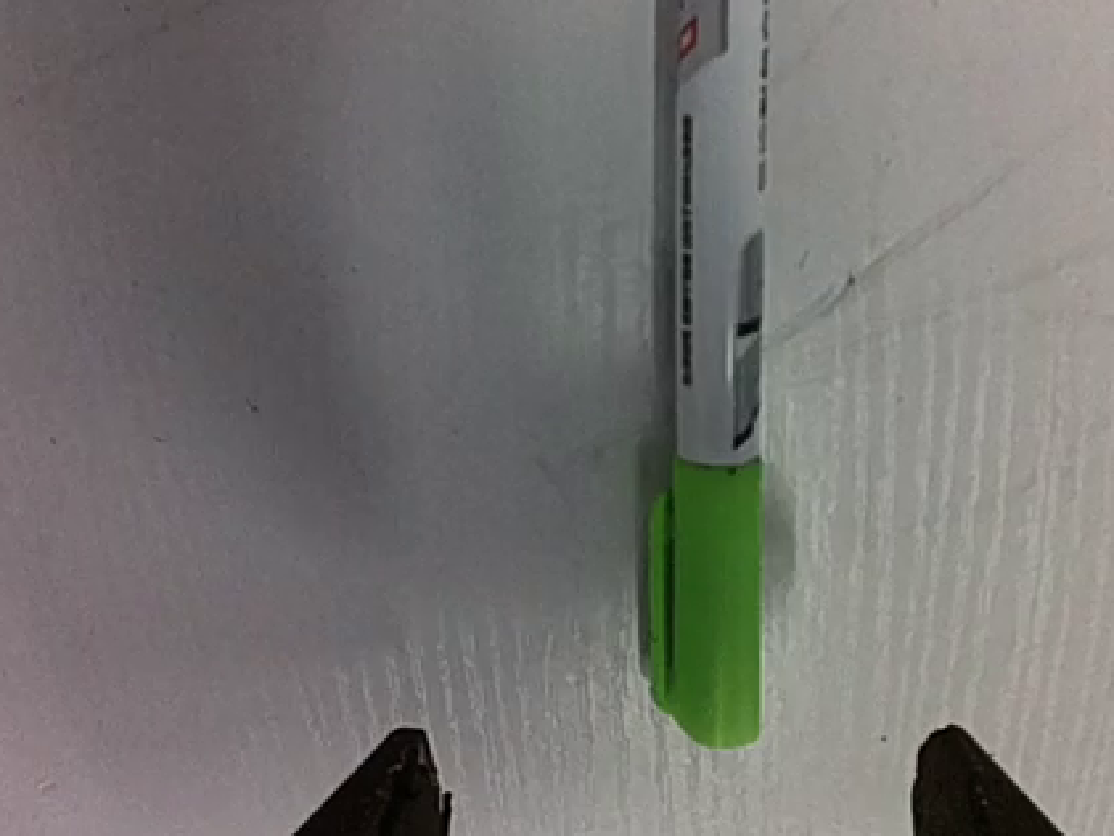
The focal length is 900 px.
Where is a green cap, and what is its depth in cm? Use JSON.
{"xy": [707, 525], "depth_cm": 10.9}
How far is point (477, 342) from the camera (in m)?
0.108
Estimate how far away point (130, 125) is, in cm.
9.3
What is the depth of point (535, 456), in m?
0.112
